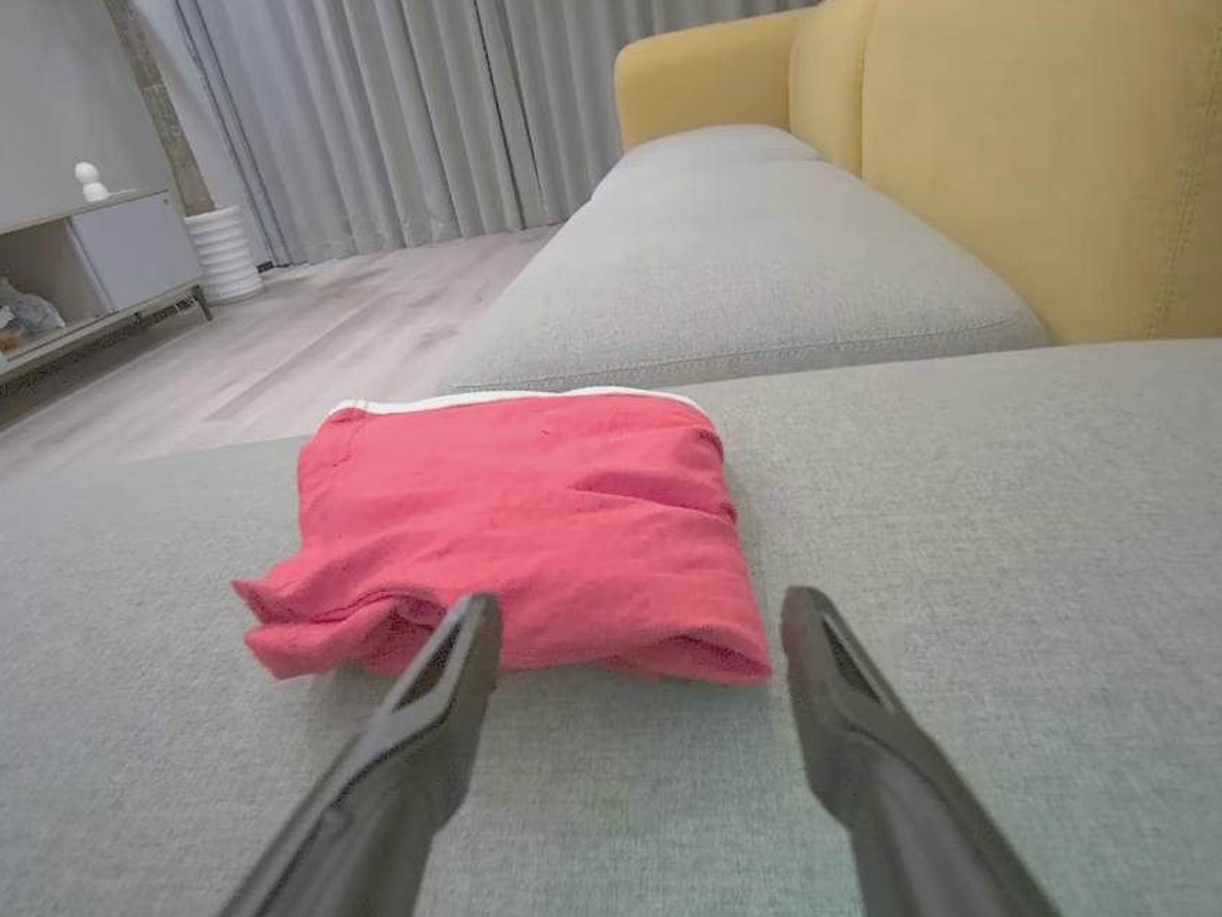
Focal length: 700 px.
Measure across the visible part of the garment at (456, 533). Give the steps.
True span: about 14.9 cm
Opposite edges: (302, 531), (737, 537)
Span in pixels = sqrt((737 - 302)^2 + (537 - 531)^2) = 435 px
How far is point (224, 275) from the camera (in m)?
2.978
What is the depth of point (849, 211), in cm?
86.7
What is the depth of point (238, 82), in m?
3.234
